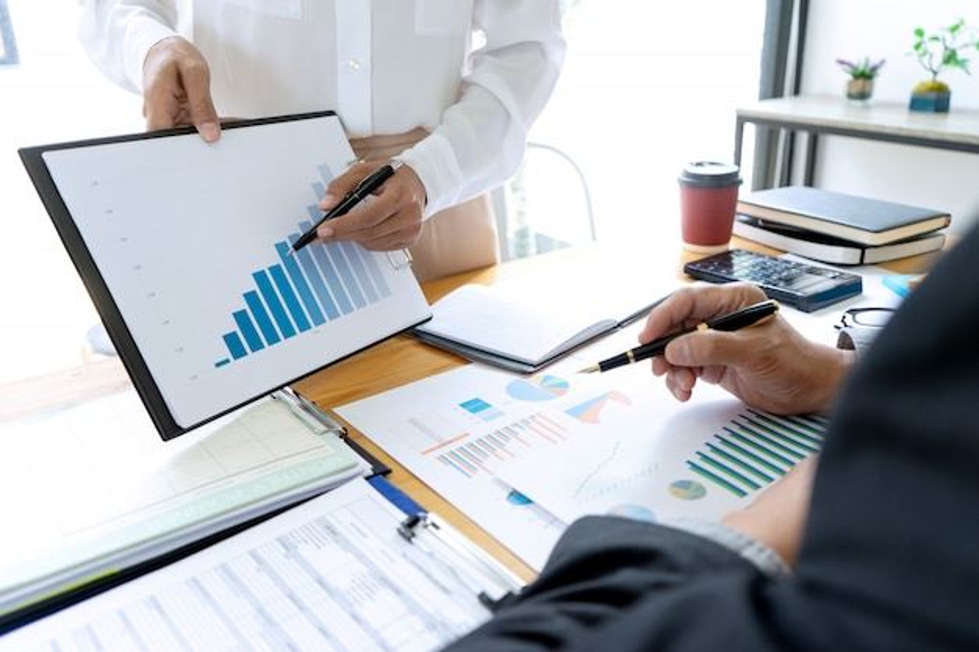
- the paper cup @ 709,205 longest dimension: 93 millimeters.
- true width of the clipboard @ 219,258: 230 millimeters.
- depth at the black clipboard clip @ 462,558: 670 millimeters.
